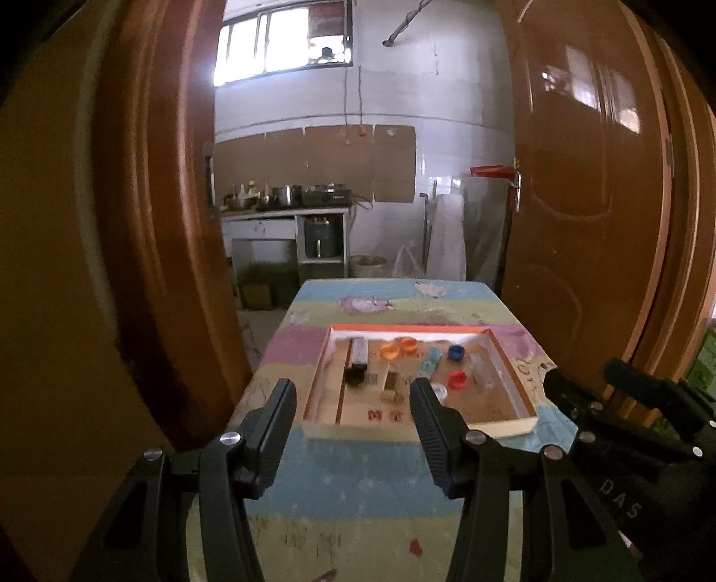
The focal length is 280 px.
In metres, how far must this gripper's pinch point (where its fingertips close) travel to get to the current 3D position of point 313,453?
0.212

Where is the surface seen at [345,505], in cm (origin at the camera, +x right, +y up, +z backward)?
(-1.0, -19.7, -23.1)

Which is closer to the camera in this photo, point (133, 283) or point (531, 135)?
point (133, 283)

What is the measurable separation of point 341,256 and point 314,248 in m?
0.200

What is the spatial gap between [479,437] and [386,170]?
226.4 centimetres

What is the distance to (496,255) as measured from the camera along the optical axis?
138.5 cm

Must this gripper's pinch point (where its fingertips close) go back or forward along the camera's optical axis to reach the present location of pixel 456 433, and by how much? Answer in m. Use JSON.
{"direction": "back", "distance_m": 0.049}

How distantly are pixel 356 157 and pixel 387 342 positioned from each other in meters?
1.957

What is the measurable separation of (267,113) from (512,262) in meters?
2.175

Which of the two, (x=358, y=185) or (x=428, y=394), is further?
(x=358, y=185)

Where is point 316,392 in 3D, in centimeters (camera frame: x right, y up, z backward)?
(-5.5, -11.1, -37.0)

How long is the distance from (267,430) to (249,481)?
2.1 cm

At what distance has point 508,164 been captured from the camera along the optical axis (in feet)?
6.181

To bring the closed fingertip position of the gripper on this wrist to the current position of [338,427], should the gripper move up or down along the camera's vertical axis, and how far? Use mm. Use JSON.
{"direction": "down", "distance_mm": 96}

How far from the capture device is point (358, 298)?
675 millimetres

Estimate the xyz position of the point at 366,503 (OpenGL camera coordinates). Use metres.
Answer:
(0.012, -0.195, -0.233)

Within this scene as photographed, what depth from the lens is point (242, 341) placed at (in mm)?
396

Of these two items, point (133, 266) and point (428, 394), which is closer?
point (428, 394)

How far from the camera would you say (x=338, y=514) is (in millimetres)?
222

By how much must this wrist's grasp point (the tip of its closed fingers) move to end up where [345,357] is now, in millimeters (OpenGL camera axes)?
(-17, -40, -325)

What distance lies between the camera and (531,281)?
36.52 inches

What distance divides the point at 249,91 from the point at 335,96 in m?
0.785

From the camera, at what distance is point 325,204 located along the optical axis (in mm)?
1665

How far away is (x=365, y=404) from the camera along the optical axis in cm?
36.1

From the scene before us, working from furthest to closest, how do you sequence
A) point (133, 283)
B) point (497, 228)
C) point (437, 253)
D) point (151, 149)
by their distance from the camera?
1. point (437, 253)
2. point (497, 228)
3. point (133, 283)
4. point (151, 149)

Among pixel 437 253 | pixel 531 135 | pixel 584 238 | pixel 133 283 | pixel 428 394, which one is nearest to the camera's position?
pixel 428 394

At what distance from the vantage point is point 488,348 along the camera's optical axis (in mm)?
456
